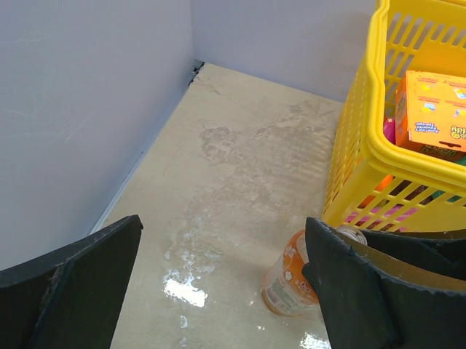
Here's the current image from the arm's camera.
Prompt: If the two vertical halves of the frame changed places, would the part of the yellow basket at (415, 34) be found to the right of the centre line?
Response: No.

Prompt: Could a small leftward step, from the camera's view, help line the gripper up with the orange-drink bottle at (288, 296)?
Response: No.

